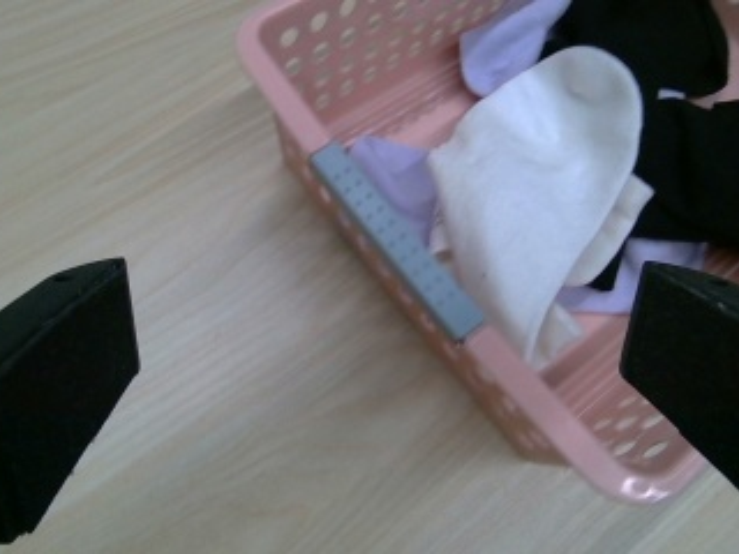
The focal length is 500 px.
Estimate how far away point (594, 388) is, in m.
0.227
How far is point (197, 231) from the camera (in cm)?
25.1
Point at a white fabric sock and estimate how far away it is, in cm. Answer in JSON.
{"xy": [543, 195], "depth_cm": 22.3}
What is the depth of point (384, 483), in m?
0.212
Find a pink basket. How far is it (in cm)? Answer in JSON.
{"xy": [352, 63], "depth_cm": 24.5}
